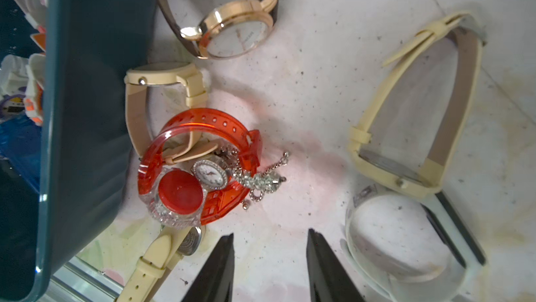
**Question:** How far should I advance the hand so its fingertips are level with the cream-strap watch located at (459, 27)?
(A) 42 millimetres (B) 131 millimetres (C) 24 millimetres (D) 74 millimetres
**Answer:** (A) 42 millimetres

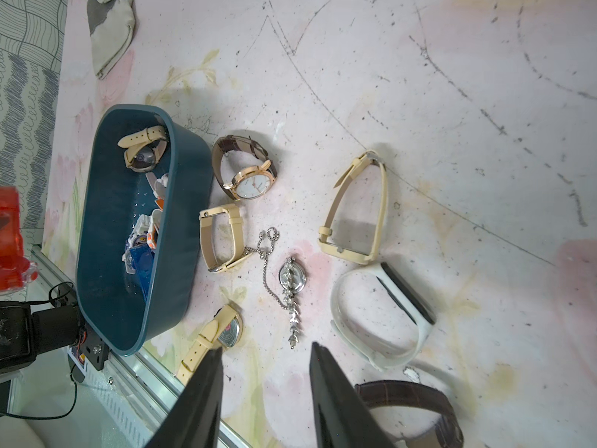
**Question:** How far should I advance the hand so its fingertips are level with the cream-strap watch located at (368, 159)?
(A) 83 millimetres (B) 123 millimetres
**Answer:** (B) 123 millimetres

